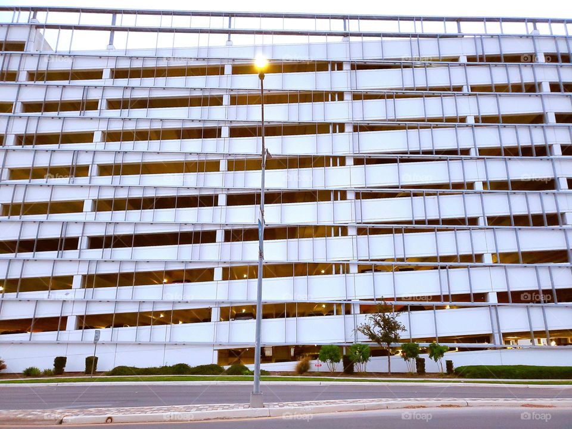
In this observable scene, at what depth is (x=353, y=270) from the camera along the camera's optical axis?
30.5m

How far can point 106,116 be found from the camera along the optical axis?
34781 millimetres

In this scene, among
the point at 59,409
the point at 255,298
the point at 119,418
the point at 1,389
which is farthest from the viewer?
the point at 255,298

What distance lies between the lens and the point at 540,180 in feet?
110

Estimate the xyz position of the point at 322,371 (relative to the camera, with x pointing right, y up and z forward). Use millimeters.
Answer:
(2364, -10296, 27781)

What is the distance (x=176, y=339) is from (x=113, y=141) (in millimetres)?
17171

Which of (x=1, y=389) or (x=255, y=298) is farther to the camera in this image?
(x=255, y=298)

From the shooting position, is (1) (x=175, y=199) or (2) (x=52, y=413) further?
(1) (x=175, y=199)

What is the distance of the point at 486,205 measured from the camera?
3184 centimetres

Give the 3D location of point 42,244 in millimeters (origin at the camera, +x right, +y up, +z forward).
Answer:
(-19841, -2453, 34531)

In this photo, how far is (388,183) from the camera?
3250 cm

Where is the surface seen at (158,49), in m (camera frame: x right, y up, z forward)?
(-10.96, 14.17, 36.31)

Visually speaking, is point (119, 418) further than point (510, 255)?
No

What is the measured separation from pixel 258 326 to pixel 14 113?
32.1 meters

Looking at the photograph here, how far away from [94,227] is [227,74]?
16.4 m

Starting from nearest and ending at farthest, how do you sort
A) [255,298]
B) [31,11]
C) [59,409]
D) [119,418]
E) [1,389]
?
[119,418] → [59,409] → [1,389] → [255,298] → [31,11]

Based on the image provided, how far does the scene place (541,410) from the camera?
38.2 feet

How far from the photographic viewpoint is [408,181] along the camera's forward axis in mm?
32562

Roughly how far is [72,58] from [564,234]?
4190 centimetres

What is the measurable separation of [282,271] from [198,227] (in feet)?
23.5

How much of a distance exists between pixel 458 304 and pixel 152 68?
30883 millimetres

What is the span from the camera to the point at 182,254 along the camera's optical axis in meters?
31.2

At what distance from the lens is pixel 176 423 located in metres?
10.3
